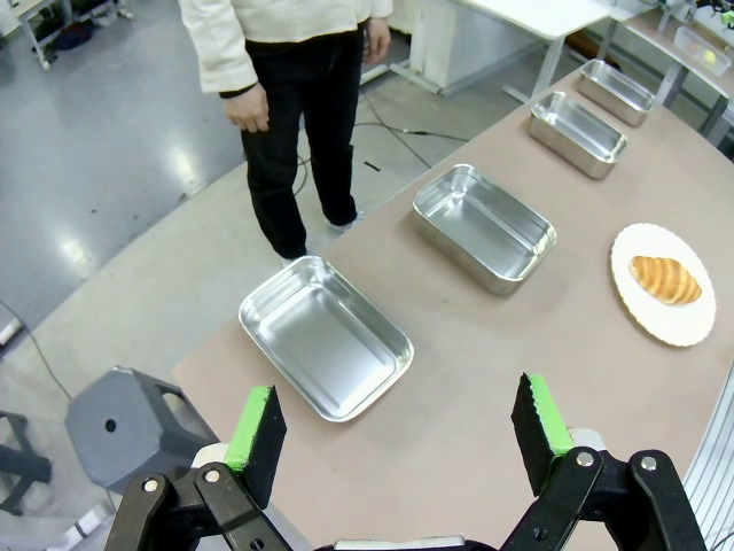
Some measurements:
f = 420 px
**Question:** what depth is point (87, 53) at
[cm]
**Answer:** Depth: 261 cm.

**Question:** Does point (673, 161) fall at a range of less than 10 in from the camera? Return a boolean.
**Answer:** false

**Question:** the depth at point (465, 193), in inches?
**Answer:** Around 24 in.

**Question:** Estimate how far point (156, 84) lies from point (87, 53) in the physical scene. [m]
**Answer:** That's roughly 1.29 m.

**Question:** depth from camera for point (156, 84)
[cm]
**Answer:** It's 226 cm away.

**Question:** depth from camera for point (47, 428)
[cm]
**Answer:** About 123 cm from the camera.

